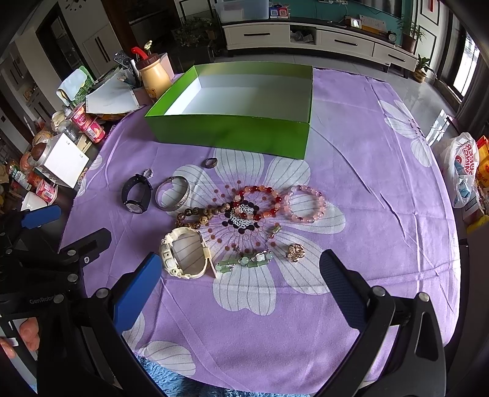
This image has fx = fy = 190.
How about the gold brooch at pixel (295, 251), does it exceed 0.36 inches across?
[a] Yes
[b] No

a

